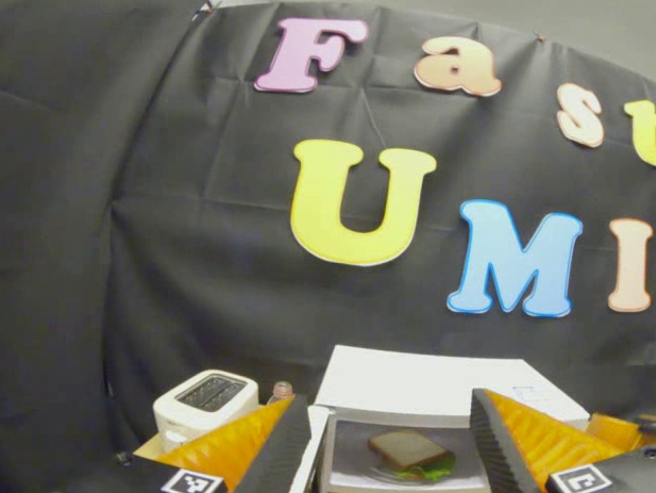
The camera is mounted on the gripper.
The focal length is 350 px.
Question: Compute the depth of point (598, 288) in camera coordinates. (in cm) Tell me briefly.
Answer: 72.9 cm or so.

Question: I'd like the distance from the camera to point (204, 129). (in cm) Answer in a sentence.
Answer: The camera is 84.1 cm from point (204, 129).

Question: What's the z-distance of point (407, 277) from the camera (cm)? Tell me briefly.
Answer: 80.4 cm from the camera.

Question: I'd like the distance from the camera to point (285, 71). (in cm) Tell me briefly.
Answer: About 85.9 cm from the camera.

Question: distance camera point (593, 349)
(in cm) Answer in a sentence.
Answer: I'd say 70.4 cm.

